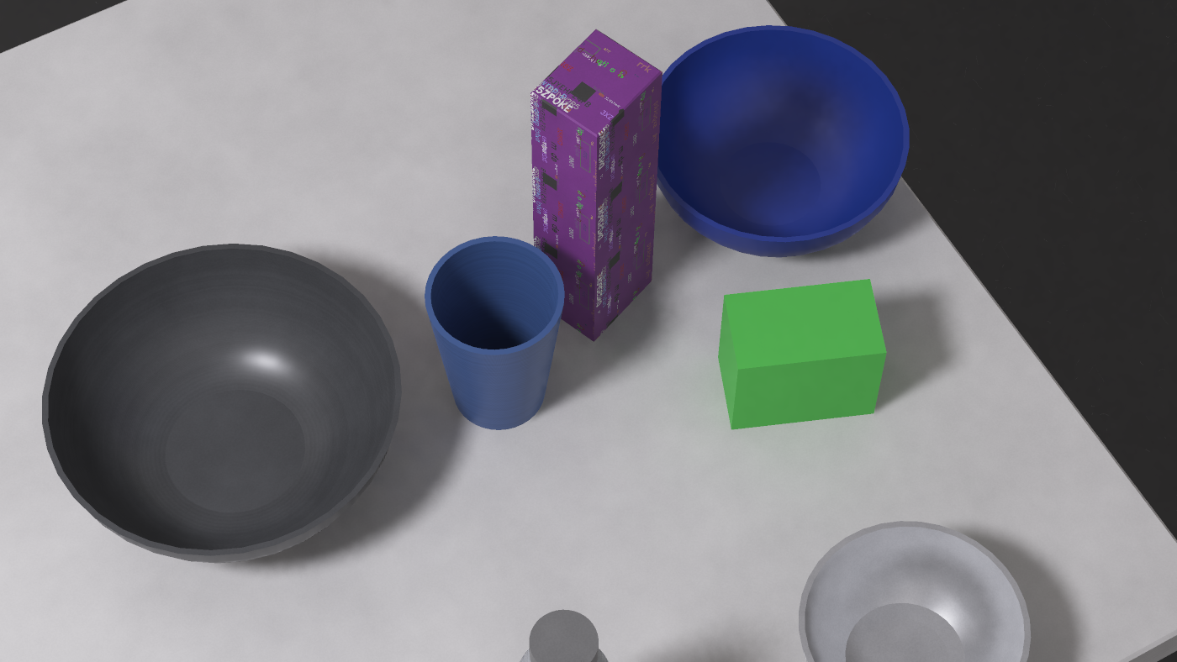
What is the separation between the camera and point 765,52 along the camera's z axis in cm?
138.5

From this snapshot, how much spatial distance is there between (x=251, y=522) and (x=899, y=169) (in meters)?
0.38

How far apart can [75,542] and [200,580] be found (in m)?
0.07

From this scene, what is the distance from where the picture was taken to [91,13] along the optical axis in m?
2.50

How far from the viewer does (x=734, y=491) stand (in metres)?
1.29

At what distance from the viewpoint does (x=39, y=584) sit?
1.26 metres

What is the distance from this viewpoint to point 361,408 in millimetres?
1286

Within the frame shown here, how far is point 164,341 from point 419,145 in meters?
0.19

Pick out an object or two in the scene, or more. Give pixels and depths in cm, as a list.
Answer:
- cup (496, 314): 130.1 cm
- bowl (222, 402): 130.9 cm

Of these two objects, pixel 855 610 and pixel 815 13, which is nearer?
pixel 855 610

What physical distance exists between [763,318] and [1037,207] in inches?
46.06

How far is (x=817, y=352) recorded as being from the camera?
1259 millimetres

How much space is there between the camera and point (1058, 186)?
2.40 metres

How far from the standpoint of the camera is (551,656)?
1.10 metres

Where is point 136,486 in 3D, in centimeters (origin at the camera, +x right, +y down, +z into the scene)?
(-22.5, 7.8, 127.6)

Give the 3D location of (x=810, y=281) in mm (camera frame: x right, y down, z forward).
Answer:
(118, -26, 1353)

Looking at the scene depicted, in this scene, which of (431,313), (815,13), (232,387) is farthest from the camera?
(815,13)
